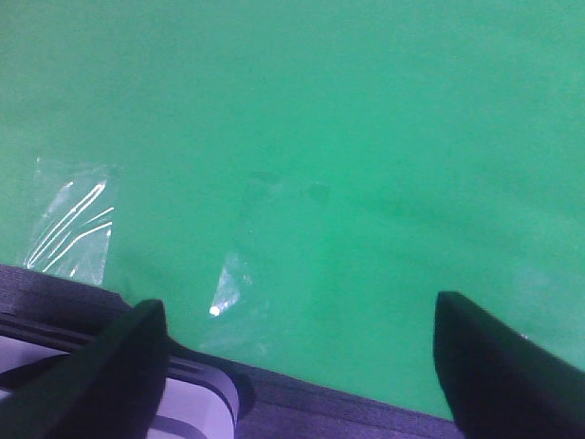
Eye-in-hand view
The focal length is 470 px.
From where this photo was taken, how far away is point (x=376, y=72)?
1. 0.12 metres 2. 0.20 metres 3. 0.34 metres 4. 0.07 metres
3
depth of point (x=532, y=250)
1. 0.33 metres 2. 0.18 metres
1
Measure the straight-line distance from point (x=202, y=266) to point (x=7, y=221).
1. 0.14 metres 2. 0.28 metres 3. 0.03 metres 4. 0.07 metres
1
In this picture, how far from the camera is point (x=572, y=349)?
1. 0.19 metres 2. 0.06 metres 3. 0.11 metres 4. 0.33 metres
4
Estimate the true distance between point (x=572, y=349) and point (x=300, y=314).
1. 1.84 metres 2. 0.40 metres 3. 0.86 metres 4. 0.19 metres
4
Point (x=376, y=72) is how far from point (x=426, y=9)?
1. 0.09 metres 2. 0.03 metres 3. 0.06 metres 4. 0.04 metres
3
